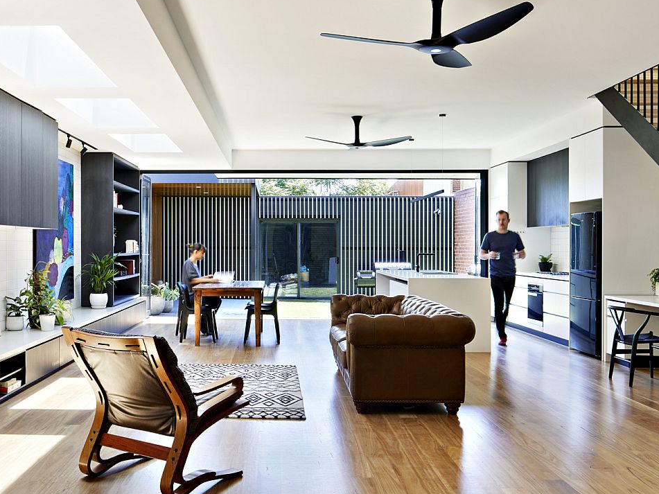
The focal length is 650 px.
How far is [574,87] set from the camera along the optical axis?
6355 mm

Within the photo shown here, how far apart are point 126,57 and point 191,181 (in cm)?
721

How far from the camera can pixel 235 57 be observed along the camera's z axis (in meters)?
5.54

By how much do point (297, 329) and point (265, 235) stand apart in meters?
4.55

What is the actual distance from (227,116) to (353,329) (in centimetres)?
426

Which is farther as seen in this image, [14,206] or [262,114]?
[262,114]

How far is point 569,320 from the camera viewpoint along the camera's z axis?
7.64m

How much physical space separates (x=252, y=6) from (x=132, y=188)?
623 cm

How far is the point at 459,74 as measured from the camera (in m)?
5.96

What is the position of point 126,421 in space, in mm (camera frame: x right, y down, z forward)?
(-1051, 909, 3469)

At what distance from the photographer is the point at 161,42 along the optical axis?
14.1 ft

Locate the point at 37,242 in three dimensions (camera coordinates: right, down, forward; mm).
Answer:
(-3163, -53, 7307)

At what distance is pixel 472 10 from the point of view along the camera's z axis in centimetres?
438

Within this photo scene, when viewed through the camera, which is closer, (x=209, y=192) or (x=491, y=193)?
(x=491, y=193)

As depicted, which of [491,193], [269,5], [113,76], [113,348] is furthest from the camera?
[491,193]

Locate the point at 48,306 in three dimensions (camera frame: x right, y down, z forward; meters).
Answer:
(-2.76, 0.59, 6.62)

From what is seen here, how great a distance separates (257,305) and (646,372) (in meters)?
4.33

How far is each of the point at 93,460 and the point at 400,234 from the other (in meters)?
10.6

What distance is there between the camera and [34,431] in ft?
14.3

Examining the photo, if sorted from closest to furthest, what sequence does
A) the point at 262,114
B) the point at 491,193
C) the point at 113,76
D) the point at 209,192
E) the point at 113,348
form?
the point at 113,348
the point at 113,76
the point at 262,114
the point at 491,193
the point at 209,192

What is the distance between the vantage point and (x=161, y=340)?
3109mm

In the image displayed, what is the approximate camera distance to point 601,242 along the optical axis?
6.80 m
